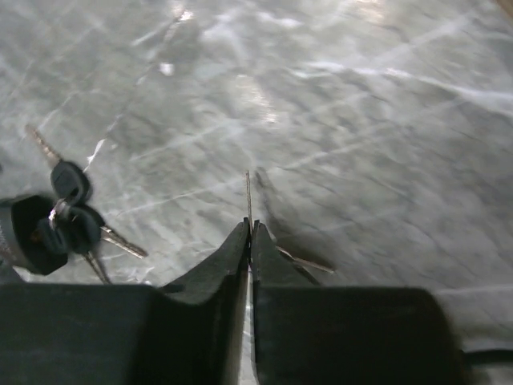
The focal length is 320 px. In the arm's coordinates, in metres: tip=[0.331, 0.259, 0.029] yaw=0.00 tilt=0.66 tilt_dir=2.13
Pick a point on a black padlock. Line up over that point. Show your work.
Black padlock: pixel (24, 250)
Going straight down, the gripper lands at: (264, 217)
Error right in the picture ≈ -0.165 m
Error up in the picture ≈ -0.041 m
Picture right, in the arm's axes = (cos(yaw), sin(yaw)) = (cos(0.00), sin(0.00)) = (1.000, 0.000)
Picture up, in the arm's axes = (-sin(yaw), cos(yaw)) = (0.000, 1.000)
Move = error right · picture right + error up · picture up = -0.165 · (1.000, 0.000) + (-0.041) · (0.000, 1.000) = (-0.165, -0.041) m
Goal = tip + move = (0.331, 0.259) + (-0.165, -0.041) = (0.166, 0.218) m
Distance to move = √((-0.165)² + (-0.041)²) = 0.170 m
Lined up before the move (within 0.02 m)? 0.170 ≥ 0.02, so no
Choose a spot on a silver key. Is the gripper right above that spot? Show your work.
Silver key: pixel (52, 156)
Going straight down, the gripper lands at: (264, 217)
Error right in the picture ≈ -0.154 m
Error up in the picture ≈ 0.020 m
Picture right, in the arm's axes = (cos(yaw), sin(yaw)) = (cos(0.00), sin(0.00)) = (1.000, 0.000)
Picture up, in the arm's axes = (-sin(yaw), cos(yaw)) = (0.000, 1.000)
Move = error right · picture right + error up · picture up = -0.154 · (1.000, 0.000) + 0.020 · (0.000, 1.000) = (-0.154, 0.020) m
Goal = tip + move = (0.331, 0.259) + (-0.154, 0.020) = (0.177, 0.279) m
Distance to move = √((-0.154)² + 0.020²) = 0.155 m
Lined up (within 0.02 m)? 0.155 ≥ 0.02, so no
